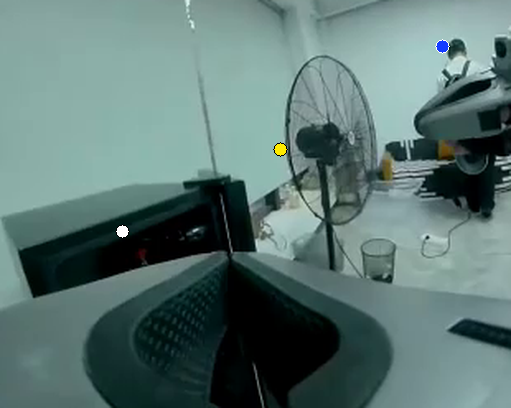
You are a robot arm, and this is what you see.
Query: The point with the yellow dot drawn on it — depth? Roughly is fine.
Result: 2.31 m
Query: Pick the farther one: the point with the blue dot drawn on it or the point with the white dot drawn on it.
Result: The point with the blue dot drawn on it
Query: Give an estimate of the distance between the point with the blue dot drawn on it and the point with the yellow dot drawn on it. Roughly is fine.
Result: 2.56 m
